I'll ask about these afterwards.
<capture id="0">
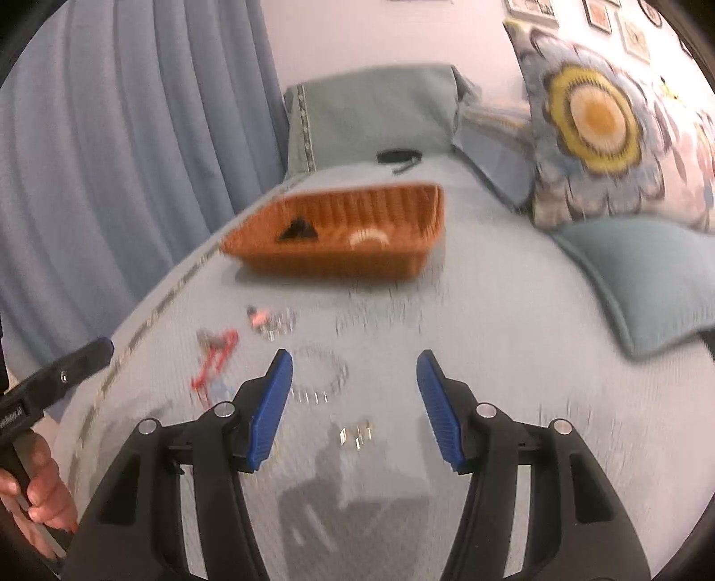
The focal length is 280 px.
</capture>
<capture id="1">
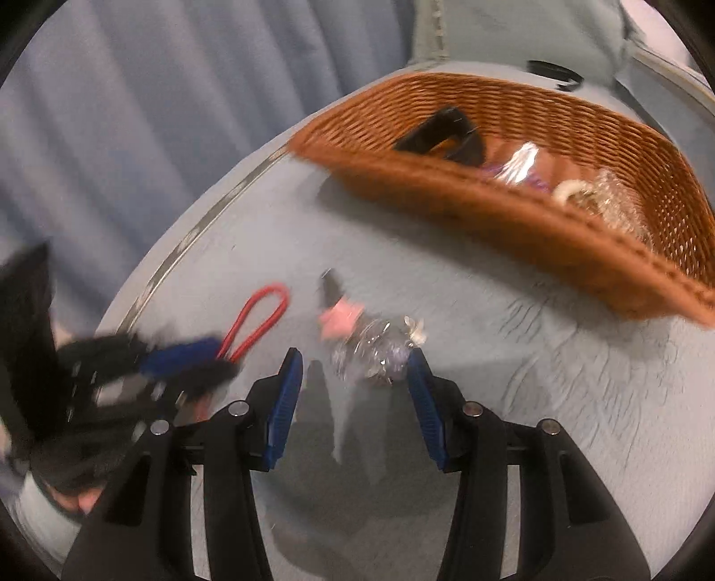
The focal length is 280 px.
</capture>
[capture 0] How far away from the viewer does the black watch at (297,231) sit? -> ~14.5 in
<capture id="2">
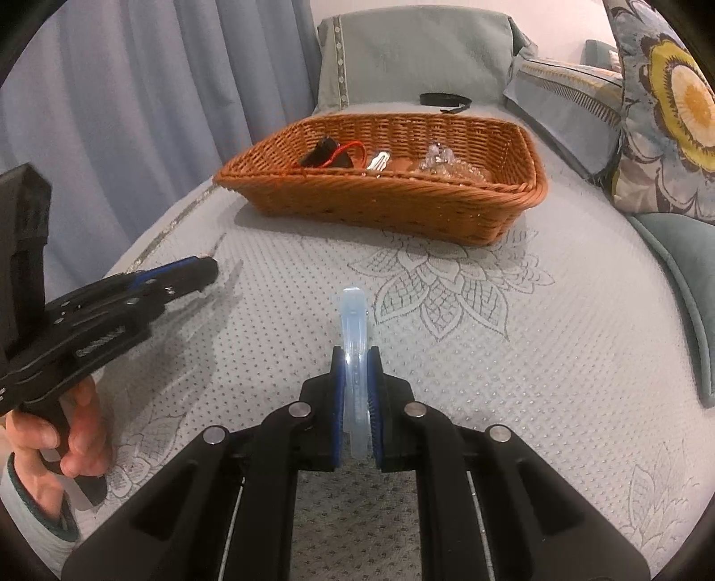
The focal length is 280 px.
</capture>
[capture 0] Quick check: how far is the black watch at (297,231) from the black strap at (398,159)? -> ~30.8 in
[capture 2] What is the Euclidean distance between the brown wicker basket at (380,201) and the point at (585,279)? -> ~6.8 in
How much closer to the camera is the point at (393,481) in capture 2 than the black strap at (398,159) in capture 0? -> 34.5 in
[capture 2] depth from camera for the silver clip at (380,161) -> ~9.3 in
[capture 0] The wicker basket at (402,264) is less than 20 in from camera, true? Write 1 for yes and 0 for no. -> 1
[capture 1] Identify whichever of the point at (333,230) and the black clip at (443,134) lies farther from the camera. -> the point at (333,230)
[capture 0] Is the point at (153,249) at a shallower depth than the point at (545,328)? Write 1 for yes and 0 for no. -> 0
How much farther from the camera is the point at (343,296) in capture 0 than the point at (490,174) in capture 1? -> 8.4 in
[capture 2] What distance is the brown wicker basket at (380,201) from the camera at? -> ~7.4 in
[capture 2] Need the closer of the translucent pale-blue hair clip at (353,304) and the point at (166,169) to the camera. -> the translucent pale-blue hair clip at (353,304)
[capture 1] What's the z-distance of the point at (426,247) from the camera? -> ~6.5 in
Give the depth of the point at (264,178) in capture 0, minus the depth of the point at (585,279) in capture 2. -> 35.5 in
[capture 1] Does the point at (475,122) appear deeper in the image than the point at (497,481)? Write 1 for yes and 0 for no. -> 1
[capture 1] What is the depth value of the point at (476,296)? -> ~5.3 in
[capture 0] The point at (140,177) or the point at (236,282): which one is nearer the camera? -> the point at (236,282)
